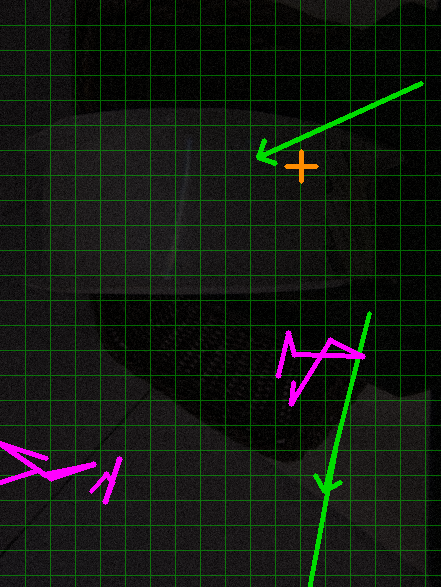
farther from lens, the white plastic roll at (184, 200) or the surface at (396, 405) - the surface at (396, 405)
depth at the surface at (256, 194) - 67mm
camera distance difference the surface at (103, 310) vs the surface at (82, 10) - 162mm
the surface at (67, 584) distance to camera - 440mm
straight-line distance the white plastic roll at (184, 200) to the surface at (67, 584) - 515mm
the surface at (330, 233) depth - 74mm
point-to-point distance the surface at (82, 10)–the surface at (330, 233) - 172mm
